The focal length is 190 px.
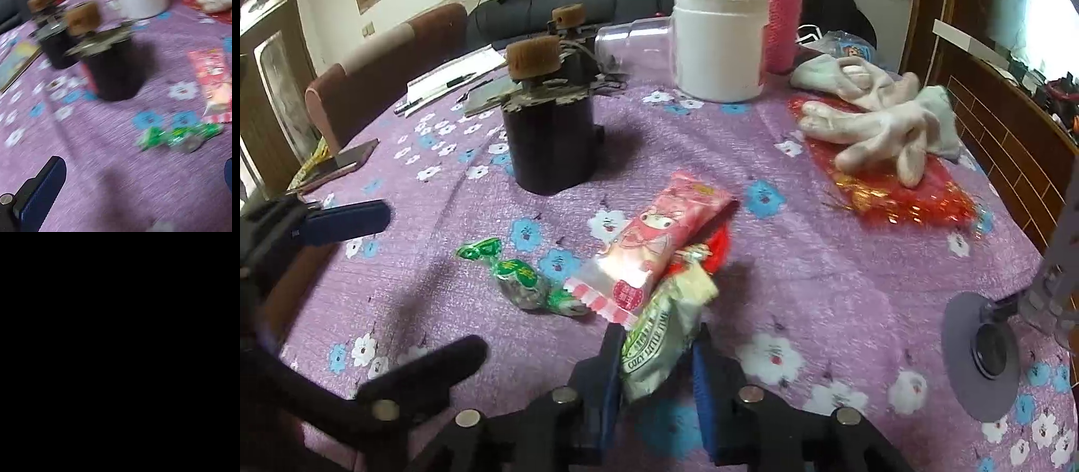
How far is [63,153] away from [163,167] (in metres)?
0.090

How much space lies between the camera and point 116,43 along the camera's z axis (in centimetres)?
15.4

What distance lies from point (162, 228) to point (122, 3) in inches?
11.66

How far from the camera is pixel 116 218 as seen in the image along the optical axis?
13.0cm

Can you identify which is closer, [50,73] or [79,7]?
[79,7]

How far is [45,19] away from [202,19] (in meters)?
0.239

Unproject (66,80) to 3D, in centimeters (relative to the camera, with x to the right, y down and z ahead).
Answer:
(-6.3, -4.3, 23.6)

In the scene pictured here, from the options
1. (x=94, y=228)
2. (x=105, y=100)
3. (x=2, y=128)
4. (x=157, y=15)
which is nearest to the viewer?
(x=94, y=228)

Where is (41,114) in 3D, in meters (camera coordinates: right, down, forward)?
(-0.085, 0.000, 0.211)

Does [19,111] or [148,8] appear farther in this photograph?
[148,8]

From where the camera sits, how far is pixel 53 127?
0.194 meters

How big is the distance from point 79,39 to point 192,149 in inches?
5.42

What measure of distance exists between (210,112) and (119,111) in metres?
0.083

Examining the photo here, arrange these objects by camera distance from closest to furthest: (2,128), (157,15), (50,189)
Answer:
(50,189)
(2,128)
(157,15)

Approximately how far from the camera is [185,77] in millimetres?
185

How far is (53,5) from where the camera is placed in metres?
0.278

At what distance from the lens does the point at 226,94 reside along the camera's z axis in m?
0.143

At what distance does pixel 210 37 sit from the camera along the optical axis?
186 mm

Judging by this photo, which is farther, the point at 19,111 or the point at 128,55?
the point at 19,111

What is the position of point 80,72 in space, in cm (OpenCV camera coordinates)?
(-4.5, -5.4, 23.7)

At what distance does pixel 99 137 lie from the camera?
173mm

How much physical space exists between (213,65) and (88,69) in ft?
0.386

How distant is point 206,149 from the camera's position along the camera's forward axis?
0.140 metres
